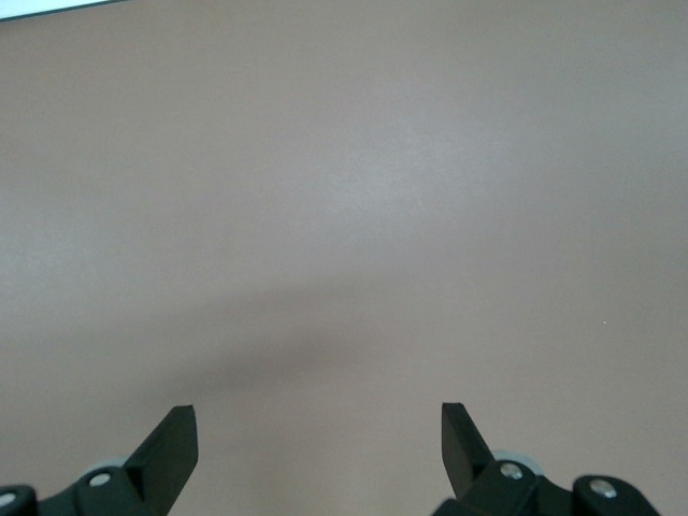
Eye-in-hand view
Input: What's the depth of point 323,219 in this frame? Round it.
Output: approx. 61 cm
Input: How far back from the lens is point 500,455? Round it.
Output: approx. 63 cm
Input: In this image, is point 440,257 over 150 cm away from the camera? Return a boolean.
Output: false
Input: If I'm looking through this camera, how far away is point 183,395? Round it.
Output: approx. 62 cm
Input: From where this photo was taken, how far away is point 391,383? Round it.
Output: approx. 63 cm
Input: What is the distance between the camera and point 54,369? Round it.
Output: approx. 62 cm
